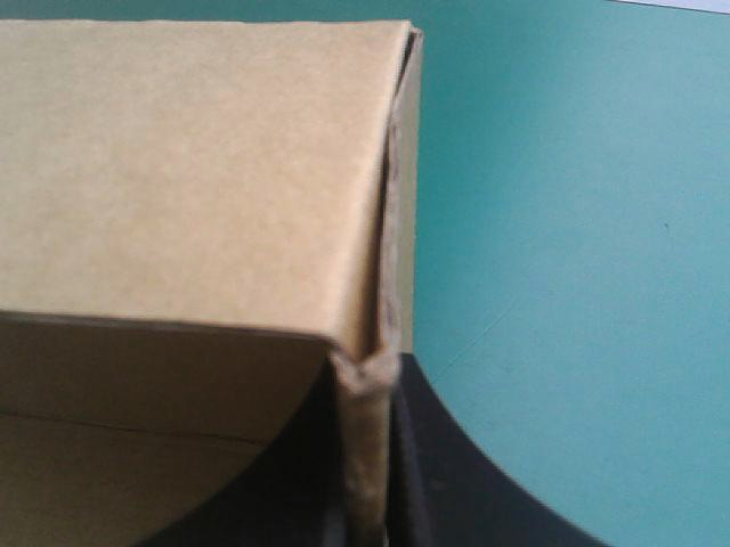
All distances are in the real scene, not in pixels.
Between the spot at pixel (x=708, y=492) and the spot at pixel (x=631, y=223), the distance is 13.3 centimeters.
The distance separating the spot at pixel (x=537, y=408) and the spot at pixel (x=436, y=500) is roughly 19.1 centimeters.
Of the two, the spot at pixel (x=627, y=513) and the spot at pixel (x=631, y=223), the one nearest the camera is the spot at pixel (x=627, y=513).
The camera is separated from the spot at pixel (x=436, y=500) by 6.9 centimeters.
